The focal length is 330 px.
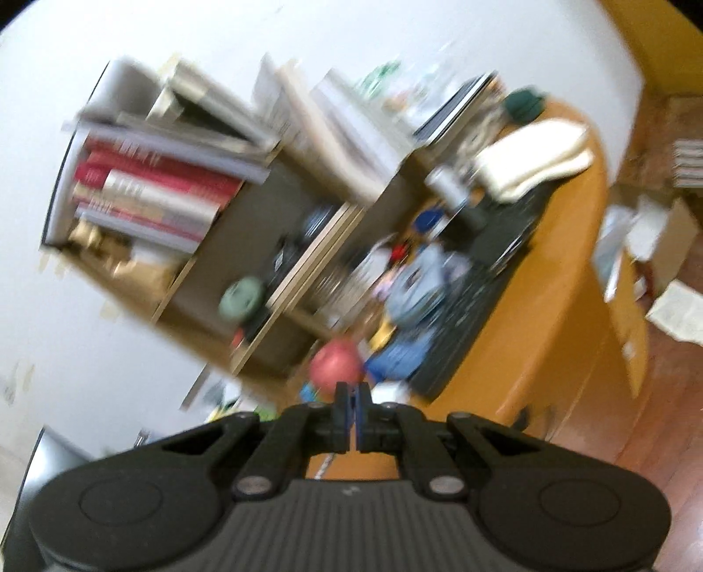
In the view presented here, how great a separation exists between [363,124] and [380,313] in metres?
0.301

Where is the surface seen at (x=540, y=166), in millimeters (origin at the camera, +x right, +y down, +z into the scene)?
(249, -190, 350)

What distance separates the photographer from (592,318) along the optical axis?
12.89 inches

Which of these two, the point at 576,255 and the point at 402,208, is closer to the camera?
the point at 576,255

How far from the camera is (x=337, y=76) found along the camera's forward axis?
42.0 centimetres

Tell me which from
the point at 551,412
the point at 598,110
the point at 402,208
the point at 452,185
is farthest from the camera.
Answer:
the point at 598,110

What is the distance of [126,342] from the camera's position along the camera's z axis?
0.604 metres

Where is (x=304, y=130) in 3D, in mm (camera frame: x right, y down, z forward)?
(-67, -259, 422)

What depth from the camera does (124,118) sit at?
28.7 centimetres

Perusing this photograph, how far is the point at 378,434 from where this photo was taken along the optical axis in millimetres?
94

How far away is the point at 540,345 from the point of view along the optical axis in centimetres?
28.5

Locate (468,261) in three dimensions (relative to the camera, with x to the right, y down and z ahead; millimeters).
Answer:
(145, -60, 386)

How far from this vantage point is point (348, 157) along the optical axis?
45.5cm

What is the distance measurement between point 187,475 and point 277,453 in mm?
21

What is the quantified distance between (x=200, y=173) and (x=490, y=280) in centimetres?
39.3

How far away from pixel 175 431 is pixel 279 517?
2.692 ft

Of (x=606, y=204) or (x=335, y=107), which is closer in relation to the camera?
(x=606, y=204)

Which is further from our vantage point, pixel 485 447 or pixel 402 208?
pixel 402 208

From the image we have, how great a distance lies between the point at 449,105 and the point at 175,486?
2.242ft

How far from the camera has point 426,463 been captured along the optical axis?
0.063 meters

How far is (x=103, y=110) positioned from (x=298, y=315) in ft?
1.422

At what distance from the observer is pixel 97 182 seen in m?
0.336

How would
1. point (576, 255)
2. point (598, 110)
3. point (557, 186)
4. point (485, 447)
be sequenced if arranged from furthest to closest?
point (598, 110), point (557, 186), point (576, 255), point (485, 447)
